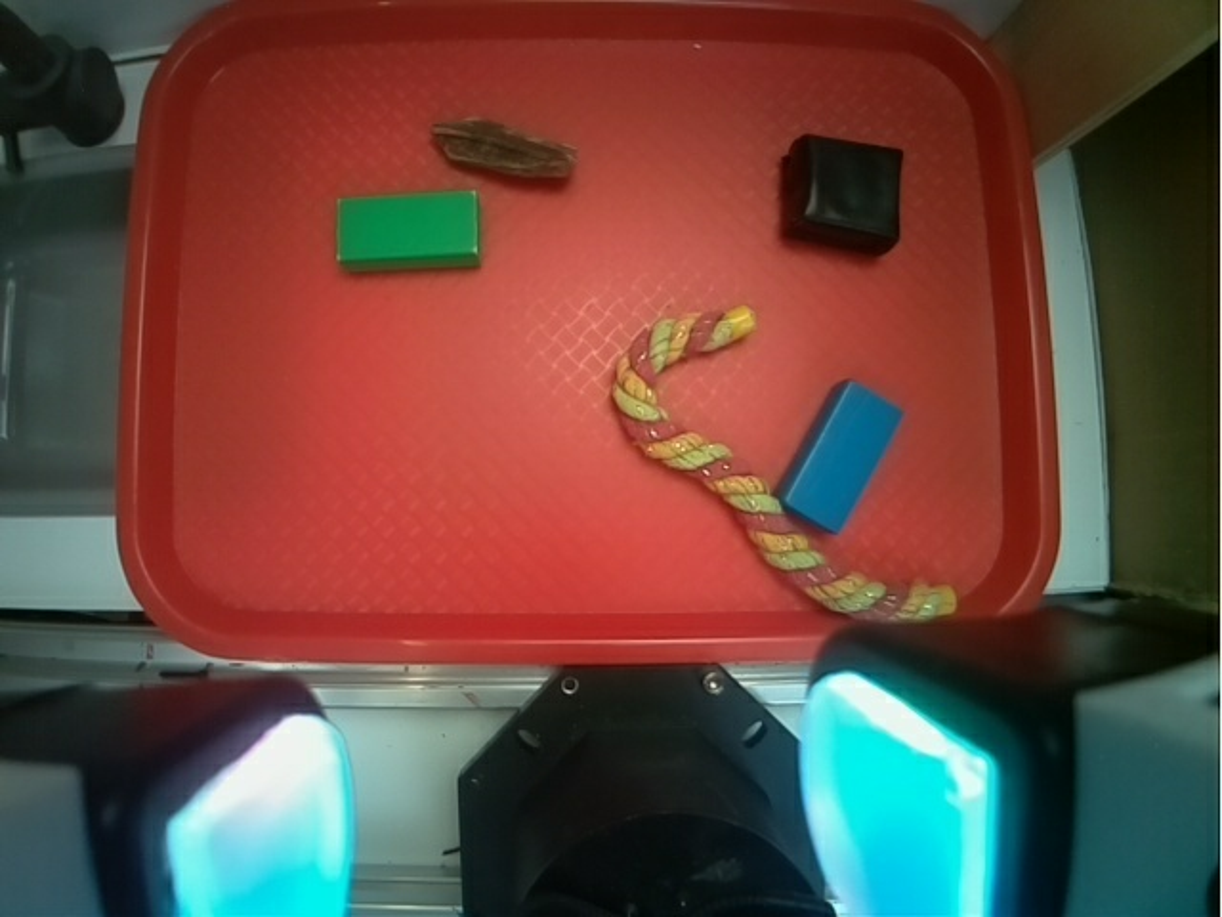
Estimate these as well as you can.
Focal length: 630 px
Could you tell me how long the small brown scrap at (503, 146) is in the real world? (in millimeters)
My estimate is 64 millimeters.

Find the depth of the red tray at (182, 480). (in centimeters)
Looks like 26.5 centimeters.

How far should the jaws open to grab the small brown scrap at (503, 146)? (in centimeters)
2.1 centimeters or so.

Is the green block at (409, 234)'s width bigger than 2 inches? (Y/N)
N

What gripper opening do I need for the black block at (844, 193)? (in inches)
1.9 inches or so.

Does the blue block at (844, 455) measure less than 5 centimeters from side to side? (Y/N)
Y

